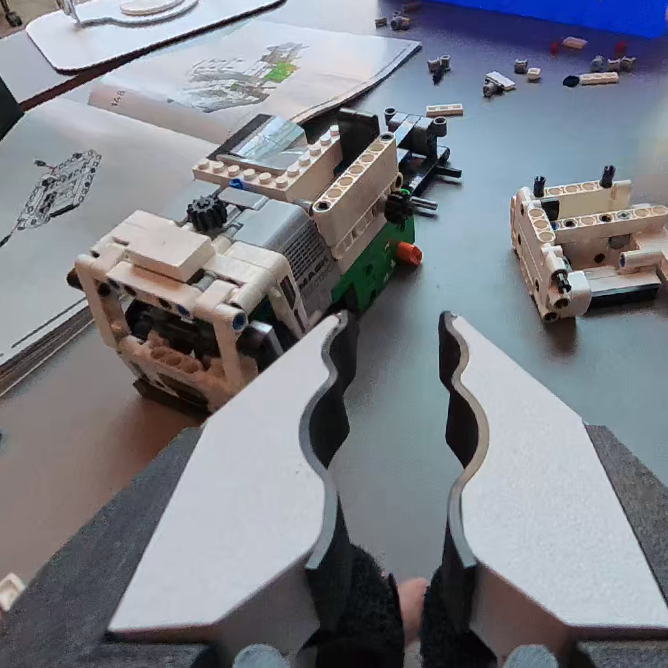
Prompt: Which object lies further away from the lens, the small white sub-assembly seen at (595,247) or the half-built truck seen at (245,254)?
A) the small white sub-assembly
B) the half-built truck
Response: A) the small white sub-assembly

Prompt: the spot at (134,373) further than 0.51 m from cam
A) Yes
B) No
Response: B) No

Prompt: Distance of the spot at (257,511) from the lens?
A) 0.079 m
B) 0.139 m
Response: A) 0.079 m

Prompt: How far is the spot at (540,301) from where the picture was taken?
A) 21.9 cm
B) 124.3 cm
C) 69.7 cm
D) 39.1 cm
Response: A) 21.9 cm

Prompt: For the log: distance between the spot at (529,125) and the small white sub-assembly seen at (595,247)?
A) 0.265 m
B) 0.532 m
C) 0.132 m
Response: C) 0.132 m

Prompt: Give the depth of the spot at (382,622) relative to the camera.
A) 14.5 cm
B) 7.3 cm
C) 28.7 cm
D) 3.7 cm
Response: A) 14.5 cm

